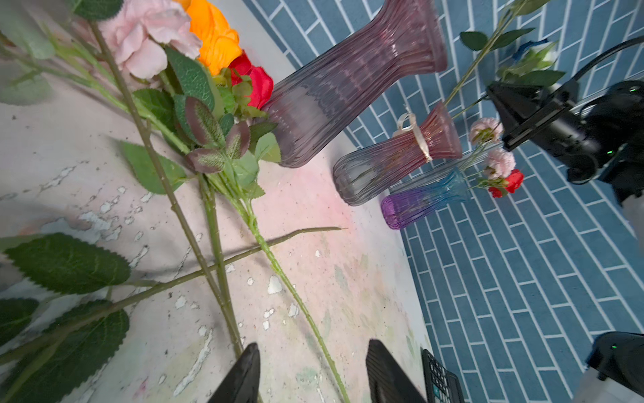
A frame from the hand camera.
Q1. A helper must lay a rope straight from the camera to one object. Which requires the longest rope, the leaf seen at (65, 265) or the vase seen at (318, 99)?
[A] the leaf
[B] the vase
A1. B

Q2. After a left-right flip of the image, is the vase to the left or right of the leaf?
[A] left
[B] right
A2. A

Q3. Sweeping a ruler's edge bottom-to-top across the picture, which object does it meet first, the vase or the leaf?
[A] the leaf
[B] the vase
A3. A

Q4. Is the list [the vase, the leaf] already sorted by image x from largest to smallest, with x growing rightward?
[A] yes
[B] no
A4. A

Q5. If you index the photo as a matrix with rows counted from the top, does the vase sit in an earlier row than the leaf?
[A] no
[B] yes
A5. B

